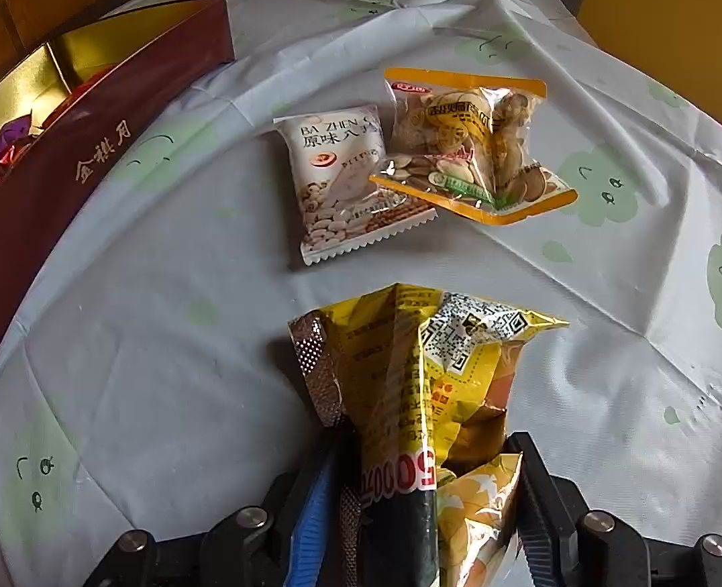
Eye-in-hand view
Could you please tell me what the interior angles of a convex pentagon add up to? The interior angles of a convex pentagon add up to 540 degrees.
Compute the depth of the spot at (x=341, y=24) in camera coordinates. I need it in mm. around 266 mm
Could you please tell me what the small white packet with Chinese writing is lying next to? It is lying next to a clear packet with orange edges.
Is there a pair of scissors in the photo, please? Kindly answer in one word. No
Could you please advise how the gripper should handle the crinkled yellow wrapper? Hold it with gentle, steady pressure so that it neither slips nor tears.
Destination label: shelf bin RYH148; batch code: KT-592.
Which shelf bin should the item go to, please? Shelf bin RYH148
